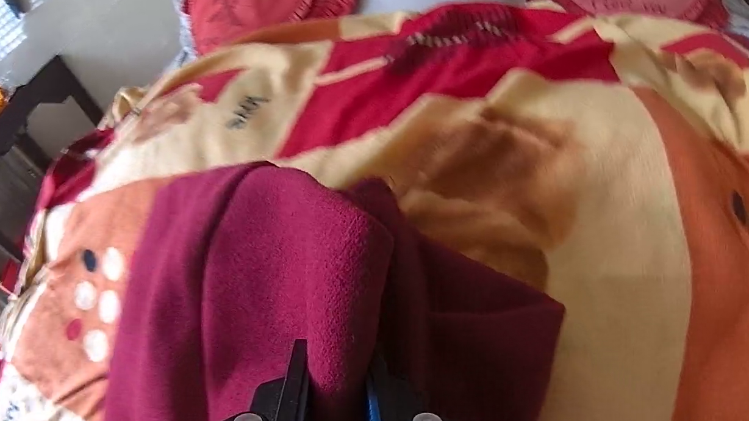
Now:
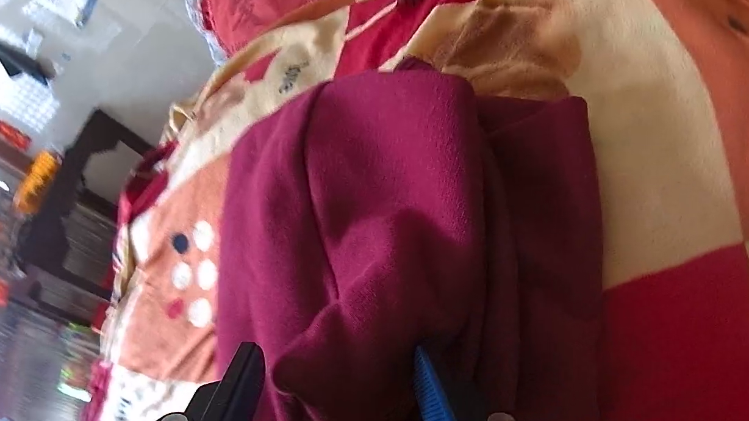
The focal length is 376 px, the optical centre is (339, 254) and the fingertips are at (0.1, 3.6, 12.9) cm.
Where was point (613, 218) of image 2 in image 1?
out of view
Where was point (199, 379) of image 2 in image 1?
[86, 417]
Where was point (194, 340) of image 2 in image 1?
[87, 374]
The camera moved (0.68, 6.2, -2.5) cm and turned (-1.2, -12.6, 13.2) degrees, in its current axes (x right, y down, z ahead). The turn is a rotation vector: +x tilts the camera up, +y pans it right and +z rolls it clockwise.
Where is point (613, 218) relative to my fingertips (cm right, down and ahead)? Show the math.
In image 1: out of view, so can't triangulate
Depth by eye ≈ 13.2 cm
Right of the camera ≈ 12.0 cm
Down from the camera ≈ -1.6 cm
Offset = (right, down, depth) − fingertips = (12.0, -1.6, 13.2) − (0.1, 3.6, 12.9) = (11.9, -5.2, 0.3) cm
Between the fingers? no
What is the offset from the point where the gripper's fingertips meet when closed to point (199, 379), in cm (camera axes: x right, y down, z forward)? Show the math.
In image 1: (86, 417)
Lens distortion: too large to triangulate
Depth by eye ≈ 32.4 cm
Right of the camera ≈ -13.2 cm
Down from the camera ≈ 11.8 cm
Offset = (right, down, depth) − fingertips = (-13.2, 11.8, 32.4) − (0.1, 3.6, 12.9) = (-13.3, 8.2, 19.5) cm
Between the fingers? no
